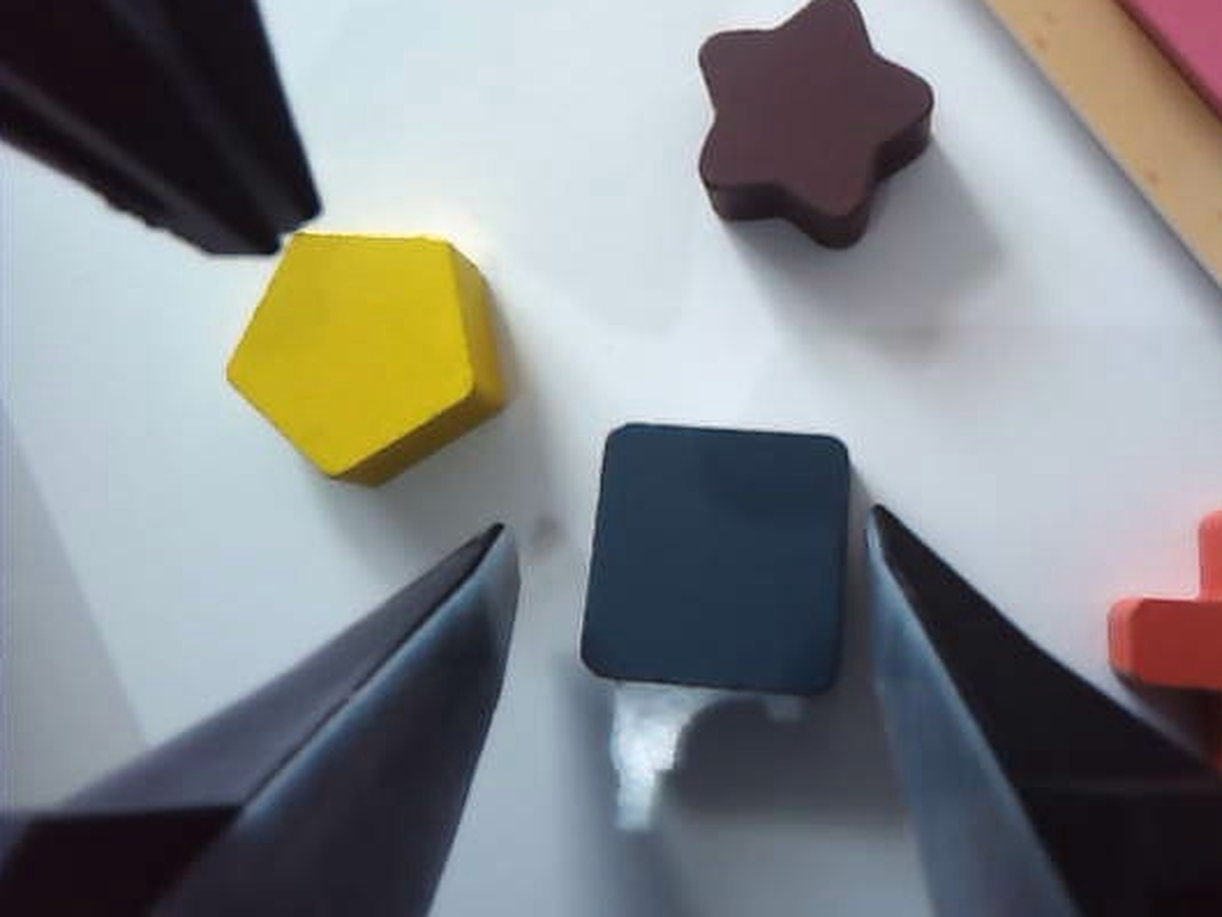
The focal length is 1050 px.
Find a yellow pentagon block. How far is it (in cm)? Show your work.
Pixel: (370, 356)
Opposite edges: (287, 437), (461, 255)
Size in pixels = √((461 - 287)² + (437 - 255)²) = 252 px
Actual size ≈ 3.4 cm
Distance from the camera = focal length × actual size / size in pixels = 1050 × 3.4 / 252 = 14.2 cm
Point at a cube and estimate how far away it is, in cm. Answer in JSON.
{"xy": [717, 553], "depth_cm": 13.4}
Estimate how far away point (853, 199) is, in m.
0.141
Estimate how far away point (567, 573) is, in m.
0.150
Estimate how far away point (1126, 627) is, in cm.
13.1
